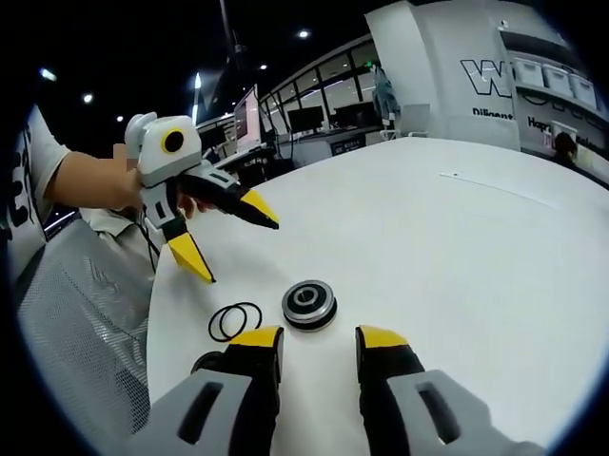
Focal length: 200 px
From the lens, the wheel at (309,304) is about 14.3 cm away.
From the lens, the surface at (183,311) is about 19.0 cm away.
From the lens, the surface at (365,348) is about 7.4 cm away.
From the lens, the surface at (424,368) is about 9.2 cm away.
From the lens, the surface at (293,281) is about 19.9 cm away.
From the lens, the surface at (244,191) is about 20.1 cm away.
